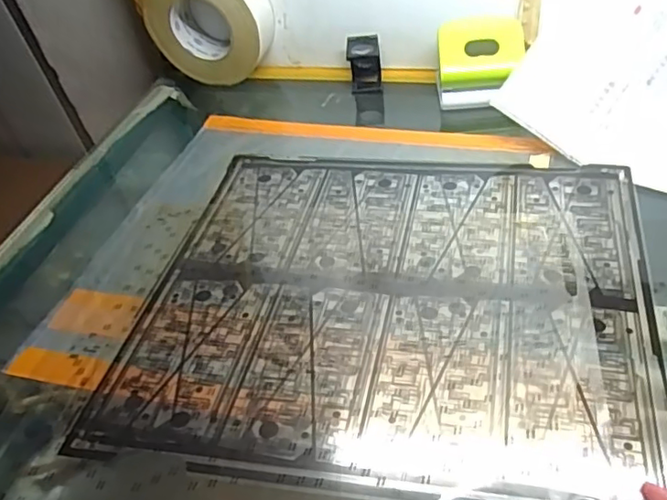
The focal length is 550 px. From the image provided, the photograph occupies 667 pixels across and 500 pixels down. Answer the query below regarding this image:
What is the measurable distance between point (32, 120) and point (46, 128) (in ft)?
0.131

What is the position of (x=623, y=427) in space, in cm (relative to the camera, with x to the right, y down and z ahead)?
(19.2, 11.7, 33.6)

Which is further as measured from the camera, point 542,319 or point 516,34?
point 516,34

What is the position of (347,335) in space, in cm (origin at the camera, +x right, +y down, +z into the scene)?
(1.2, 6.8, 43.2)

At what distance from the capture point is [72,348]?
468 millimetres

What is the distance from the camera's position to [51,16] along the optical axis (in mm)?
924

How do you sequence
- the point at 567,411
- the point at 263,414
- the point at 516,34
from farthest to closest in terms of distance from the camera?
the point at 516,34 > the point at 263,414 > the point at 567,411

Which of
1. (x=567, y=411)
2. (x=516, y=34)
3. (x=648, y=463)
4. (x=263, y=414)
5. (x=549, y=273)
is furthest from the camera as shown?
(x=516, y=34)

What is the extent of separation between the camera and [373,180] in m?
0.581

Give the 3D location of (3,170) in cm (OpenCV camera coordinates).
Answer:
(-64.1, -14.9, 120.0)

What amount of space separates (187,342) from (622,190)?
1.377 feet

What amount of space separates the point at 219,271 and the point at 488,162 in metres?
0.293

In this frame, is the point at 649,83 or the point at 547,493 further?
the point at 649,83

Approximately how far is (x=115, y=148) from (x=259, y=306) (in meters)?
0.363

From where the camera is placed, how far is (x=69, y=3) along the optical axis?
915 mm

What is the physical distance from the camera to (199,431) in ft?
1.279

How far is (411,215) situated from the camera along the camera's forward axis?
0.532 meters

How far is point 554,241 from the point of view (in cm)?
47.0

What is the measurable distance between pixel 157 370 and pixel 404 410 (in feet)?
0.641

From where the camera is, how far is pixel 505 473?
327 mm

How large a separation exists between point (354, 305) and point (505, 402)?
14.8 cm

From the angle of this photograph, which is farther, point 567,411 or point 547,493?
point 567,411

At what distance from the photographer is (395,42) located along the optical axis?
0.728 meters
